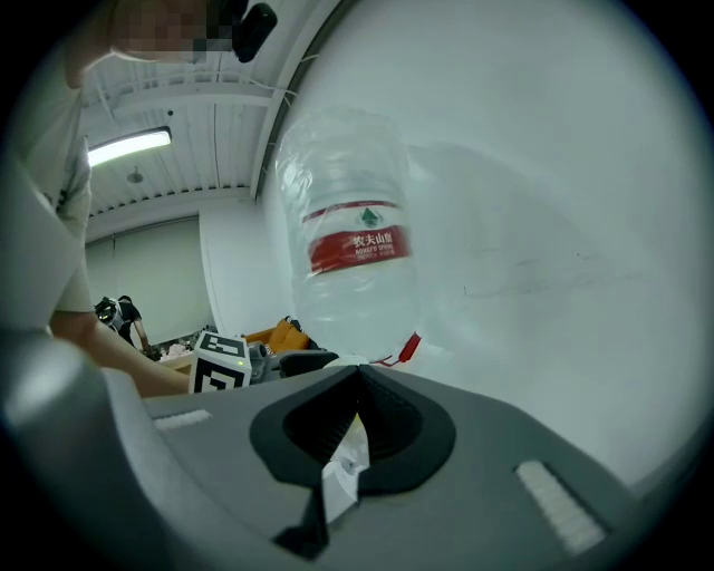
Could you estimate how far the surface at (489, 292) is from the camera? A rough figure will do. Reply in plain English. Depth: 36 cm.
Is distance camera to the surface at (484, 281) smaller than 70 cm? (yes/no) Yes
Estimate how far from the lens the surface at (234, 329) is. A rough figure will do. Reply in plain English. The camera is 228 cm from the surface at (234, 329).
Given the surface at (432, 187) and the surface at (240, 301), return the one closer to the camera. Reply in plain English. the surface at (432, 187)
